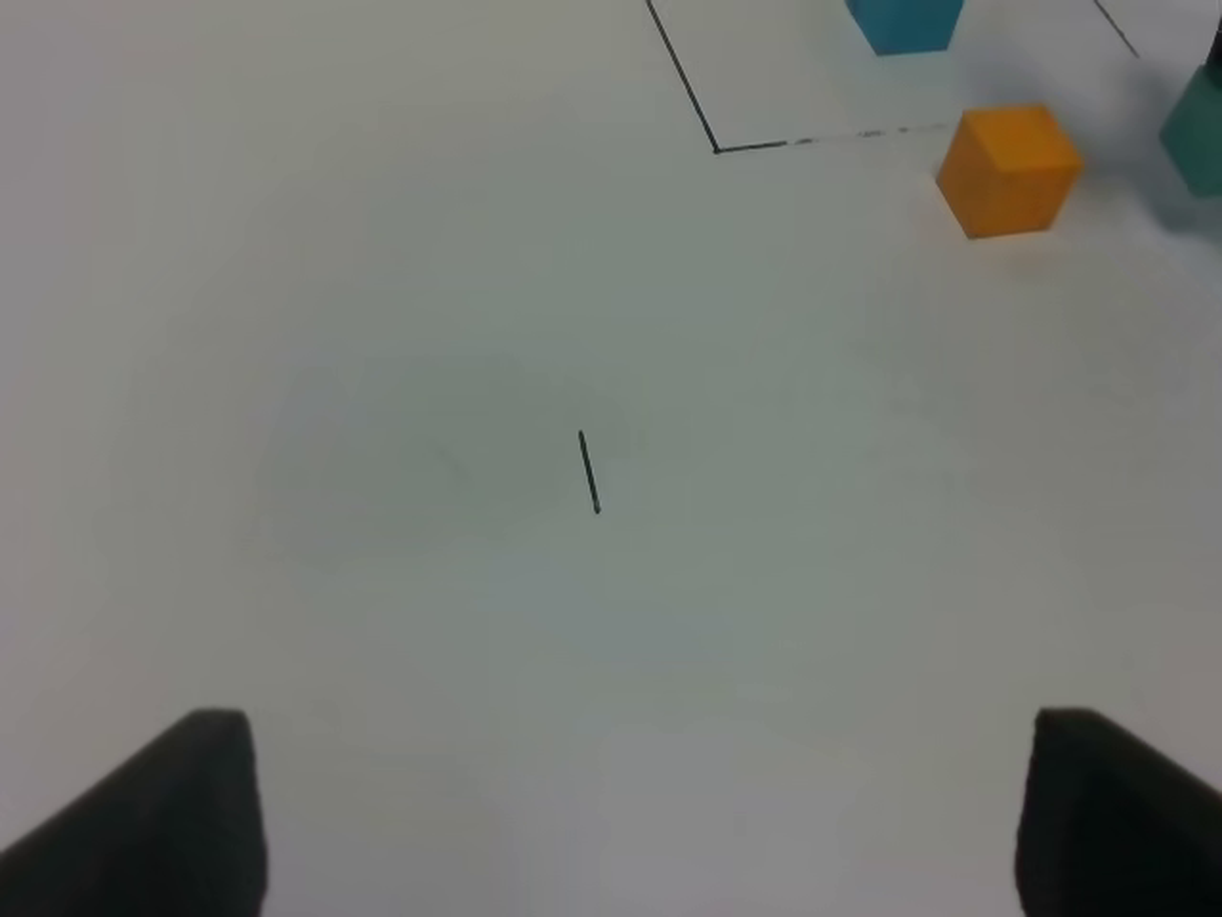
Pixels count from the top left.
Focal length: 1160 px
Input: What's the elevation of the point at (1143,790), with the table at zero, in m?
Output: 0.266
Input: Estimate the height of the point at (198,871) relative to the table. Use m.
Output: 0.255
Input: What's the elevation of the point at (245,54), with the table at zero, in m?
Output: 0.000
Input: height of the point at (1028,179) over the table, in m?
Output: 0.033
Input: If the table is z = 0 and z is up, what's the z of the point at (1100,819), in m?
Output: 0.260
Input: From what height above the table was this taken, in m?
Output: 0.359
